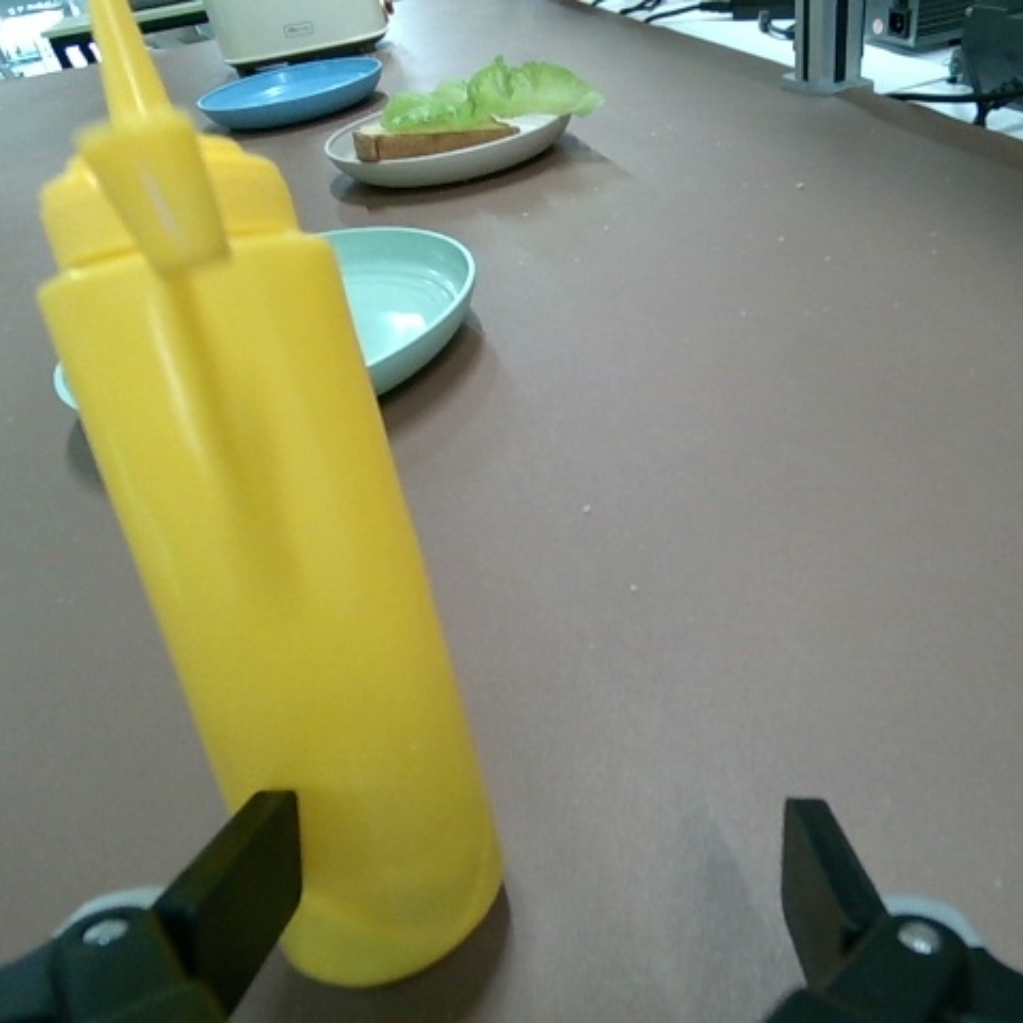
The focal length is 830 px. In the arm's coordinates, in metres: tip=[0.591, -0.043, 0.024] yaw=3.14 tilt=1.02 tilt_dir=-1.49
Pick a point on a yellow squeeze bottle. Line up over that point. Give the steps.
Yellow squeeze bottle: pixel (195, 310)
Spot straight below the gripper: (574, 886)
Offset right in the picture ≈ -0.030 m
Offset up in the picture ≈ 0.016 m
Picture right, in the arm's axes = (cos(yaw), sin(yaw)) = (cos(3.14), sin(3.14)) = (-1.000, 0.002)
Picture up, in the arm's axes = (-sin(yaw), cos(yaw)) = (-0.002, -1.000)
Move = offset right * picture right + offset up * picture up = -0.030 * (-1.000, 0.002) + 0.016 * (-0.002, -1.000) = (0.030, -0.016) m
Goal = tip + move = (0.591, -0.043) + (0.030, -0.016) = (0.621, -0.059) m
Length of the move = sqrt(0.030^2 + (-0.016)^2) = 0.034 m
Lined up to begin with (within 0.02 m)? 0.034 >= 0.02, so no
